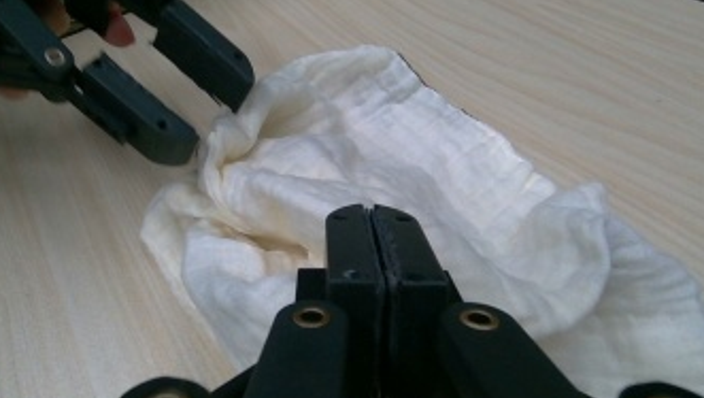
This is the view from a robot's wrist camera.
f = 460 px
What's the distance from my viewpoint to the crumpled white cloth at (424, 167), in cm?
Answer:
21.6 cm.
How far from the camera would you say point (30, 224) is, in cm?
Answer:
20.8 cm.
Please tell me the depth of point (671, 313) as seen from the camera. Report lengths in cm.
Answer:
14.8 cm.
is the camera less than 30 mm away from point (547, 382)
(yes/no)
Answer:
No.
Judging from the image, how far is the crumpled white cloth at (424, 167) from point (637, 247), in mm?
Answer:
89 mm.
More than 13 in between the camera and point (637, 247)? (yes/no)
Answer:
No.
